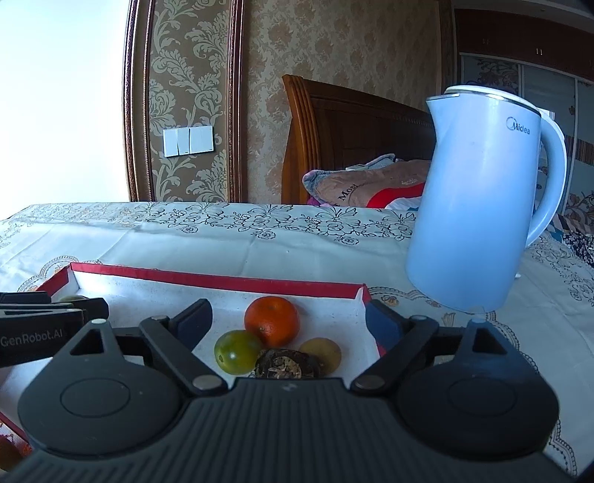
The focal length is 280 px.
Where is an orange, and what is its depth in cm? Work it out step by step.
Pixel: (271, 317)
Opposite edges: (251, 303), (294, 337)
Size in the image = √((294 − 251)² + (337 − 303)²) = 55 px
Physical size ≈ 4.3 cm
Depth = focal length × physical size / size in the image = 280 × 4.3 / 55 = 21.9 cm
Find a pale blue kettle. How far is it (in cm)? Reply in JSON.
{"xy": [475, 225], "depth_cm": 23.0}
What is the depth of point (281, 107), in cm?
108.8
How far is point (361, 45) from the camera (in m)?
1.269
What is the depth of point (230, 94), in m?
0.868
